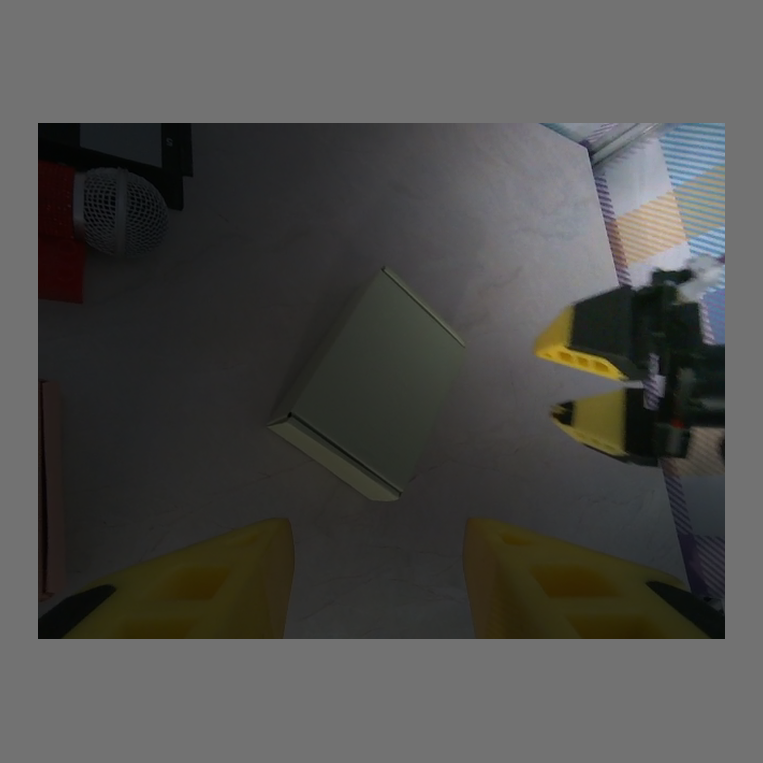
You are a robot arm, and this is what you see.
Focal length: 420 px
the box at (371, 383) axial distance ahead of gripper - 0.21 m
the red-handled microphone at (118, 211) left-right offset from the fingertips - left by 0.14 m
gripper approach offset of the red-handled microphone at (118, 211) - 0.18 m
